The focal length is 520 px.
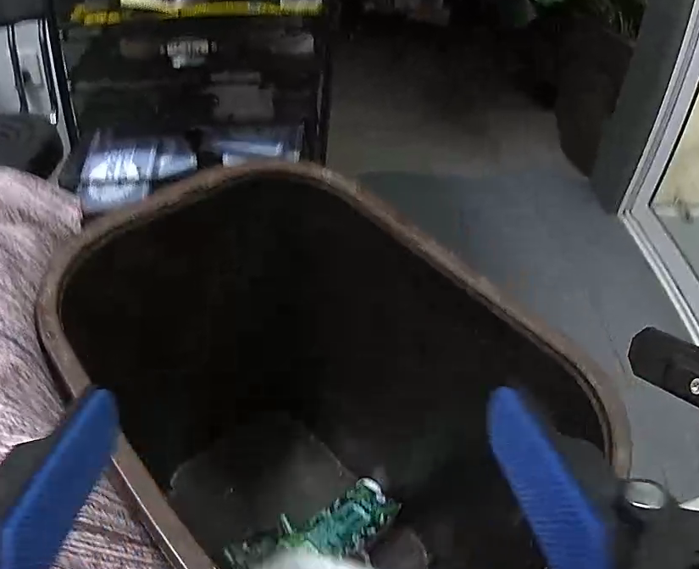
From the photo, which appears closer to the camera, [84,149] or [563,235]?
[84,149]

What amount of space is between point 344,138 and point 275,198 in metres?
1.381

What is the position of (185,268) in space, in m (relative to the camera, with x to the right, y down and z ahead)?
(-0.112, -0.010, 0.346)

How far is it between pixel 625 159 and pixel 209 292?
1397 mm

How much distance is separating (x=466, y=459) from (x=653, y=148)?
129.1 cm

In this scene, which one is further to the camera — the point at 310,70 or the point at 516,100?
the point at 516,100

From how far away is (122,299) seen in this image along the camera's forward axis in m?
0.311

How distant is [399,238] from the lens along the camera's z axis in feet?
1.023

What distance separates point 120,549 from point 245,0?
55.3cm

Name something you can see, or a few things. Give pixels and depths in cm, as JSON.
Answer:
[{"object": "brown bin", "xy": [575, 363], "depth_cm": 25.3}, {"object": "green printed wrapper", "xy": [347, 518], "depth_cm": 41.6}]

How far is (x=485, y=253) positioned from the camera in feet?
4.323

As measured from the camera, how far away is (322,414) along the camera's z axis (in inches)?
19.88

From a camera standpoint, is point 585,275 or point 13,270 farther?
point 585,275

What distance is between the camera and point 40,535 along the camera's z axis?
70 mm

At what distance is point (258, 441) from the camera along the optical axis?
0.528 meters

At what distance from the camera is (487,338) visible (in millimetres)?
293

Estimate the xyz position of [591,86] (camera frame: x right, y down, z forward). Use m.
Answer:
(0.889, -0.689, 1.638)

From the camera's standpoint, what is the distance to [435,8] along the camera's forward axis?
2486 millimetres
